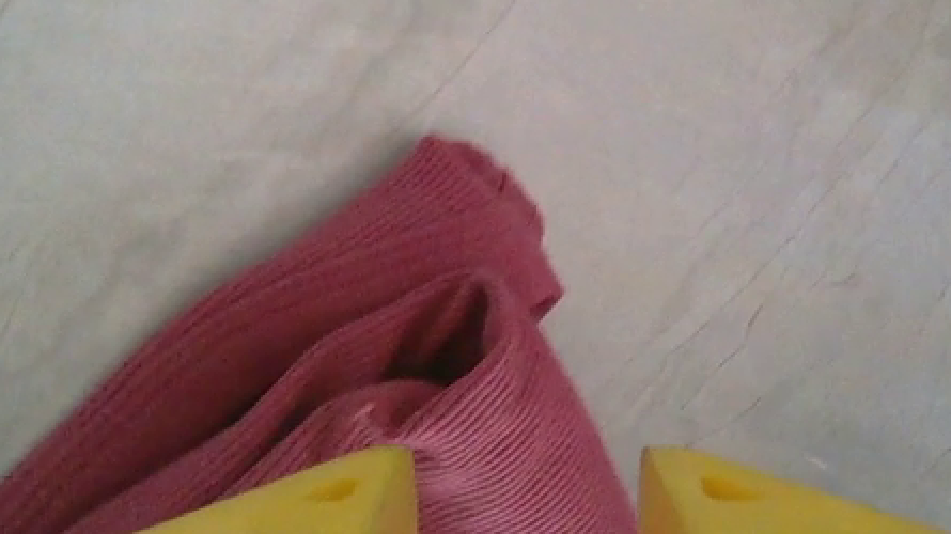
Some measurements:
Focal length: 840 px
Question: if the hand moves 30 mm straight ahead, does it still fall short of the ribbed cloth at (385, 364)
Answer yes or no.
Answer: yes

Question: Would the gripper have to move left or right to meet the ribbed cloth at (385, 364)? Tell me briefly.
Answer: I'd say left.

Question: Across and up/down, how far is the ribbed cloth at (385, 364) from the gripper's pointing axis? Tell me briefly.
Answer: Go 26 mm left and 27 mm down.

